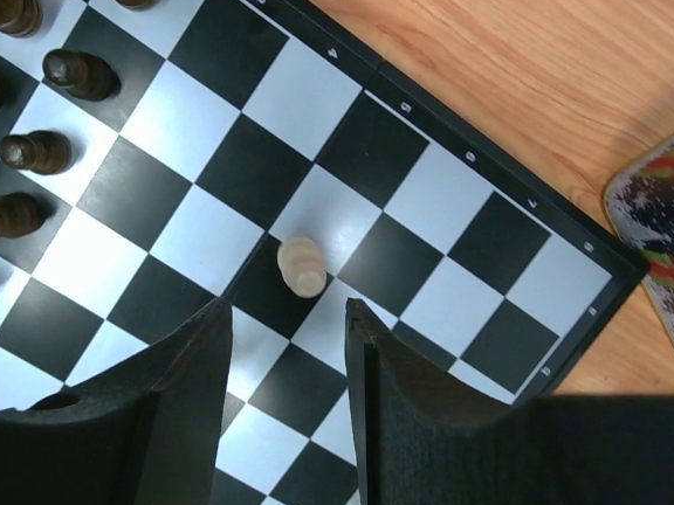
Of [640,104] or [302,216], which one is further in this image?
[640,104]

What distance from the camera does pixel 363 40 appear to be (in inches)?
7.72

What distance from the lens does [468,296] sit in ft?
0.679

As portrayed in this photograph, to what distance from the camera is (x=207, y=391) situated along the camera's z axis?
0.107 m

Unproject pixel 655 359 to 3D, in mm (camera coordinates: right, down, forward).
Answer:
(149, 50, 244)

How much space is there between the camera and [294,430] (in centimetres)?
20.9

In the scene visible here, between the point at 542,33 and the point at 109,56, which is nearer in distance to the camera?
the point at 109,56

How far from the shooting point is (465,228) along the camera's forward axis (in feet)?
0.659

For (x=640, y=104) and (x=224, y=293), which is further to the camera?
(x=640, y=104)

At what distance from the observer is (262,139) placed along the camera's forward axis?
183mm

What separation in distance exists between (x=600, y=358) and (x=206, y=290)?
0.599ft

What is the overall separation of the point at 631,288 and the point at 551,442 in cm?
21.4

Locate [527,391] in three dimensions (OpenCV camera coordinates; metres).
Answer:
(0.081, 0.059, 0.220)

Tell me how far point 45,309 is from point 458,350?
0.164 metres

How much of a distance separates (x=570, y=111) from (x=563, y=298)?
3.07 inches

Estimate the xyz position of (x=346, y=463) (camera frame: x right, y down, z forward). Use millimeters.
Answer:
(4, 90, 215)

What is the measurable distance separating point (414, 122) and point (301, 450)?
14.1 centimetres

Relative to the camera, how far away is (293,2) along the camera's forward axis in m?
0.176

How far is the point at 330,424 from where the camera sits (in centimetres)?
21.1

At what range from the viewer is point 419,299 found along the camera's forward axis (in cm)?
20.4

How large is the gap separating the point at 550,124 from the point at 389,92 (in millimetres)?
75
